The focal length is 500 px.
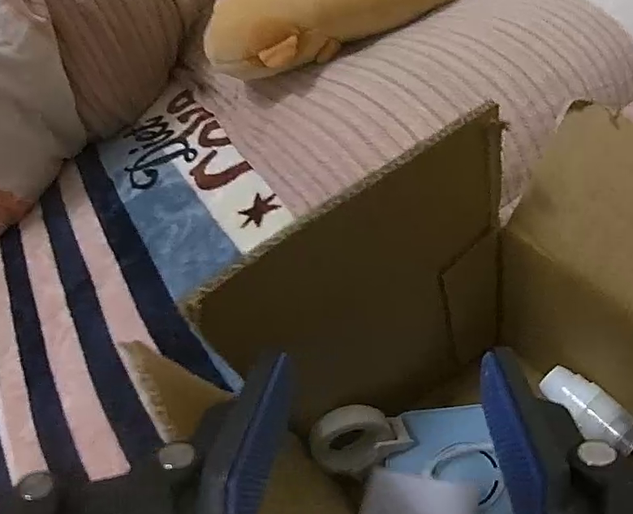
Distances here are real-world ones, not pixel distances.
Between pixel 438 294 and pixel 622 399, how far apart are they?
0.107 meters

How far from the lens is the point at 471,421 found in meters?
0.237

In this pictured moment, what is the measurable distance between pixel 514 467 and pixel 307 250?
9.5 centimetres

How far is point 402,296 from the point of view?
0.204 metres

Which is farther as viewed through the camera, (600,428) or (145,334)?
(145,334)

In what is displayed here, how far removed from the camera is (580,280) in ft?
0.603

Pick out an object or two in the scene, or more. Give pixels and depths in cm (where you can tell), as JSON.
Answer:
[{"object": "tape roll", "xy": [344, 431], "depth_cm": 22.8}, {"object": "open cardboard box", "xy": [389, 282], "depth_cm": 19.2}, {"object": "white charger block", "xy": [417, 508], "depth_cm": 20.8}, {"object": "clear spray bottle", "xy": [588, 408]}, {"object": "bundled duvet", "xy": [48, 6], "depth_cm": 40.2}, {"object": "light blue flat case", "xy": [454, 473], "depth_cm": 22.2}]

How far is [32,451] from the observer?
32.5 cm

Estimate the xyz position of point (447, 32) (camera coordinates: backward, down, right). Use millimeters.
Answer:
(-363, -181, 102)

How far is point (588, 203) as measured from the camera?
0.583 ft

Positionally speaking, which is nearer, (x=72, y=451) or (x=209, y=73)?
(x=72, y=451)

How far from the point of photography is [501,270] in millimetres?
233

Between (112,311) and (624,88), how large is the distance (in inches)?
17.83

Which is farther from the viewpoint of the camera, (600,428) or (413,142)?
(413,142)

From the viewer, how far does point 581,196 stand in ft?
0.591

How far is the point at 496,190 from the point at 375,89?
0.185m

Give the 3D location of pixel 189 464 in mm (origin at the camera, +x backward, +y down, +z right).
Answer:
(-81, 36, -23)

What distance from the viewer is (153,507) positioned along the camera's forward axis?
0.069m
